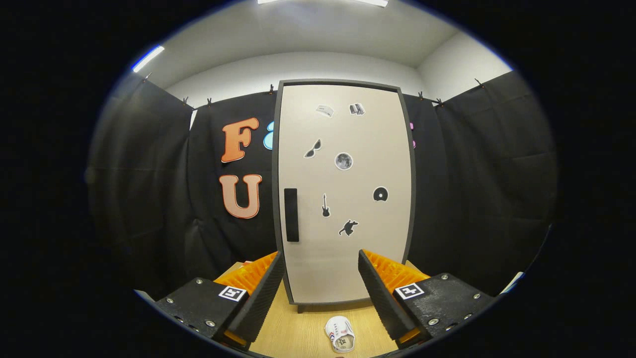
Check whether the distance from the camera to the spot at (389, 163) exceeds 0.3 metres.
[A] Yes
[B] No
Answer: A
